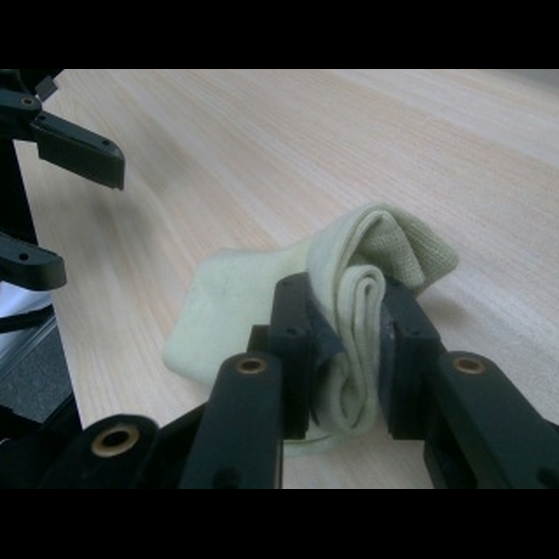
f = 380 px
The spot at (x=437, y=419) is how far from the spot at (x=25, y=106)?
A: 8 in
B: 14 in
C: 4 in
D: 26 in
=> A: 8 in
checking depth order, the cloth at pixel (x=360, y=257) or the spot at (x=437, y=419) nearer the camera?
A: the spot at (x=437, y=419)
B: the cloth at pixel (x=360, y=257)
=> A: the spot at (x=437, y=419)
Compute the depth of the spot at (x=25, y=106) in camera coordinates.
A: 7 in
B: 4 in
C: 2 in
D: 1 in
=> A: 7 in
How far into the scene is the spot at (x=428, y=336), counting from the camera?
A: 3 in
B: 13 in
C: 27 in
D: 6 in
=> A: 3 in
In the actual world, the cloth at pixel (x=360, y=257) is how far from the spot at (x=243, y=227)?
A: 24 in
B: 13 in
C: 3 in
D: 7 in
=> C: 3 in
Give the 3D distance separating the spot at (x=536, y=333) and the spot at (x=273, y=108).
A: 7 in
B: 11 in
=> A: 7 in
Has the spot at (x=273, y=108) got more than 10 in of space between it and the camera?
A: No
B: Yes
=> A: No
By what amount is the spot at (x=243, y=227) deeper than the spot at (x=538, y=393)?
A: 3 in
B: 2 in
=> A: 3 in
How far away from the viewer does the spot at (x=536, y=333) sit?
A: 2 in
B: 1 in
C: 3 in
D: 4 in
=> D: 4 in
